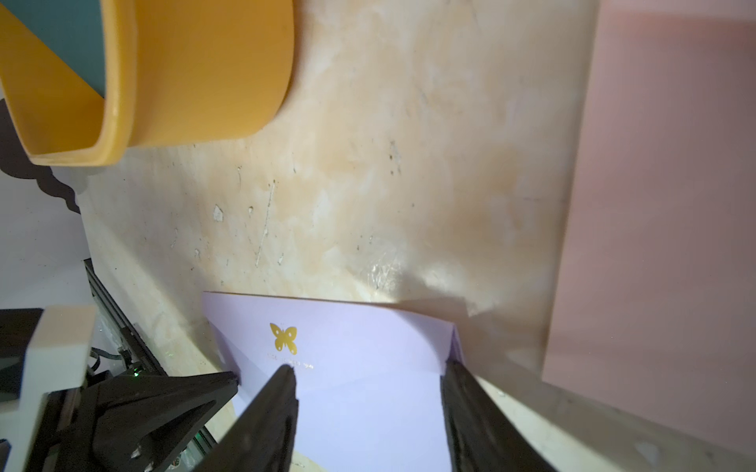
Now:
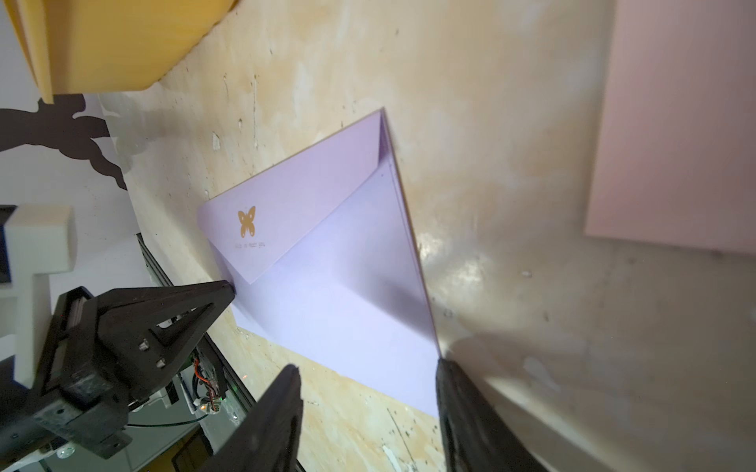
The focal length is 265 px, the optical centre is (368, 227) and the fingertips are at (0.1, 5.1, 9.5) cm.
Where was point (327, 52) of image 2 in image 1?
[350, 193]
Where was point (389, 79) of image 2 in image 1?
[404, 232]
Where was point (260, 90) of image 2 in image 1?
[278, 193]
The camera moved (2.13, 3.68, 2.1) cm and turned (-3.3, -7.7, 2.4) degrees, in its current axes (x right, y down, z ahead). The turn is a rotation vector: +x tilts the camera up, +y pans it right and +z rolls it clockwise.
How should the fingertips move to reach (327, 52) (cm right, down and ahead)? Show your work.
Match in image 1: (350, 193)
Lens distortion: small
With the camera's turn undone = (350, 193) rotated by (3.3, 7.7, -2.4) degrees = (384, 177)
Parallax in y = 177 - 52 = 125 px
Pixels from centre = 177 - 227 = -50 px
Depth = (focal length * move down - pixels from centre * move ahead) / parallax = (265 * 3.68 - (-50) * 2.1) / 125 = (975.2 - (-105)) / 125 = 1080.2 / 125 = 8.6 cm
Right of the camera ~ -1.3 cm
Down from the camera ~ -5.3 cm
From the fingertips = (right, down, depth) - fingertips = (-1.3, -5.3, 8.6) - (0.1, 5.1, 9.5) = (-1.4, -10.4, -0.9) cm
If I closed now, would that point be between the fingertips? no
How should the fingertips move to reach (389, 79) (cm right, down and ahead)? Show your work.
Match in image 1: (404, 232)
Lens distortion: small
With the camera's turn undone = (404, 232) rotated by (3.3, 7.7, -2.4) degrees = (441, 214)
Parallax in y = 214 - 79 = 135 px
Pixels from centre = 214 - 227 = -13 px
Depth = (focal length * move down - pixels from centre * move ahead) / parallax = (265 * 3.68 - (-13) * 2.1) / 135 = (975.2 - (-27.3)) / 135 = 1002.5 / 135 = 7.4 cm
Right of the camera ~ 0.6 cm
Down from the camera ~ -3.8 cm
From the fingertips = (right, down, depth) - fingertips = (0.6, -3.8, 7.4) - (0.1, 5.1, 9.5) = (0.5, -8.9, -2.1) cm
If I closed now, would that point be between the fingertips? no
